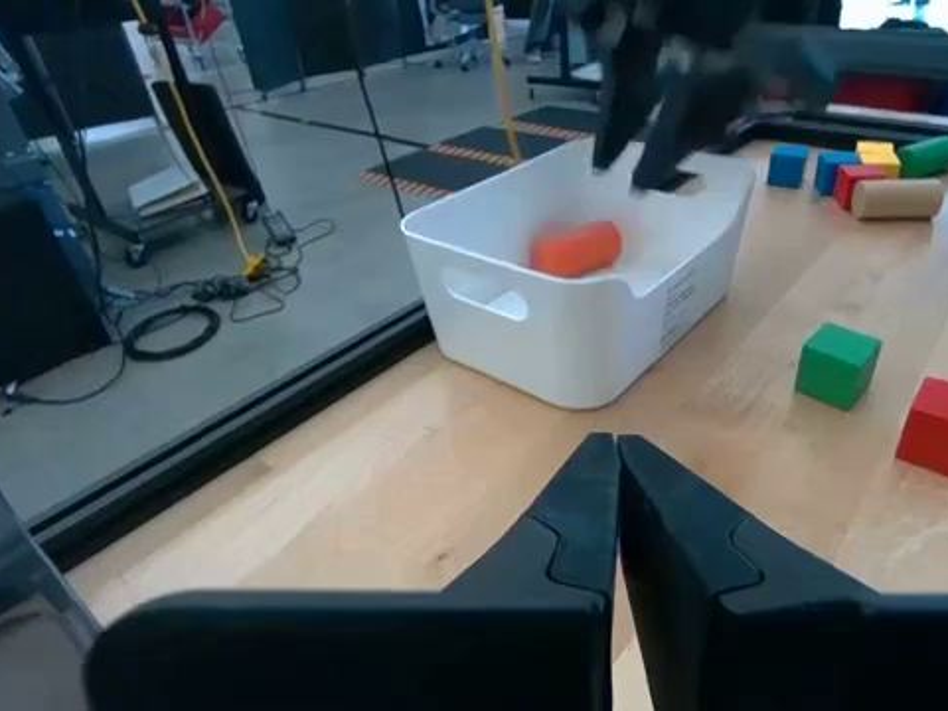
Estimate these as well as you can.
How should the green cube at column 840, row 352 be displaced, using the camera's left/right, up/down and forward/back directions, so that it sits where the orange-tipped tan cylinder at column 885, row 198 is? (in centimetres) A rough figure will do. -> 12 cm right; 13 cm up; 18 cm forward
Where the white bin at column 563, row 336 is the reference, is the green cube at column 840, row 352 right or left of it in the photo? -> Right
Is the red cube at column 947, row 425 to the left or right of the white bin at column 563, row 336 in the image? -> Right
The orange-tipped tan cylinder is fixed in place. Closer to the camera or farther from it: which way does the red cube at column 947, row 425 have to go to reach it? -> Farther
Relative to the orange-tipped tan cylinder, is the white bin at column 563, row 336 closer to or farther from the camera? -> Closer
in the photo, does the red cube at column 947, row 425 have to go down or up to get to the orange-tipped tan cylinder? -> Up
